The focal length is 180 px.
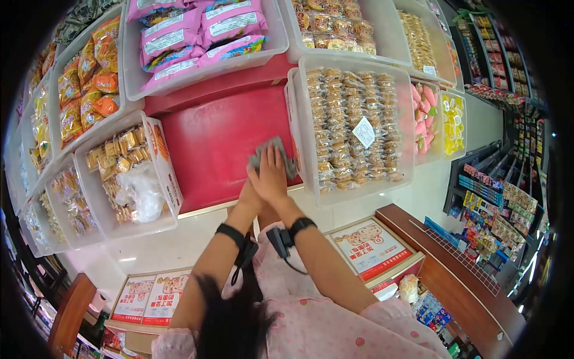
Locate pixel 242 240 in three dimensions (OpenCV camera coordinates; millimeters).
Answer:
(-77, 103, 368)

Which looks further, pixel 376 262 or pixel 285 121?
pixel 376 262

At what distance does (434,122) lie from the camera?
0.46m

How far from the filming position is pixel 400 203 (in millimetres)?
1525

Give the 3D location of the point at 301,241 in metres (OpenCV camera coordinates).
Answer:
(0.042, 0.099, 0.354)

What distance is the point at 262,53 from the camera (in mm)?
232

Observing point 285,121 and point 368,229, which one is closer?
point 285,121

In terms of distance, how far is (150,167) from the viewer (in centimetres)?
36.4

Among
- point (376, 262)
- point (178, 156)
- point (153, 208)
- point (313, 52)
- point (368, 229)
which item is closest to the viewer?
point (313, 52)

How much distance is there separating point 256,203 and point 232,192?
5.51 inches

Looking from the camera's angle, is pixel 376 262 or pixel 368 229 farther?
pixel 368 229

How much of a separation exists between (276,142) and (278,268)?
0.33 m

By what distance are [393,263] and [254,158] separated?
3.762 feet

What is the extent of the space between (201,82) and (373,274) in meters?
1.26

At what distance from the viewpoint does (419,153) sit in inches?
20.16

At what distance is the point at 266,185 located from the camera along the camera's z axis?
438 mm

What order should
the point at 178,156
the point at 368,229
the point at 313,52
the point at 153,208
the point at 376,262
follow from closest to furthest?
the point at 313,52 < the point at 153,208 < the point at 178,156 < the point at 376,262 < the point at 368,229

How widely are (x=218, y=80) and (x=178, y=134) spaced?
0.21 metres

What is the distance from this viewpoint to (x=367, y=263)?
109.4 cm

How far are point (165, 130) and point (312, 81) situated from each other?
425mm

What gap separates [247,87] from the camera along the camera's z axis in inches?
17.42

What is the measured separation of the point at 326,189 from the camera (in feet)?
1.30

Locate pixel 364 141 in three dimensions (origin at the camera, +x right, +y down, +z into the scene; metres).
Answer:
(0.191, -0.113, 0.374)
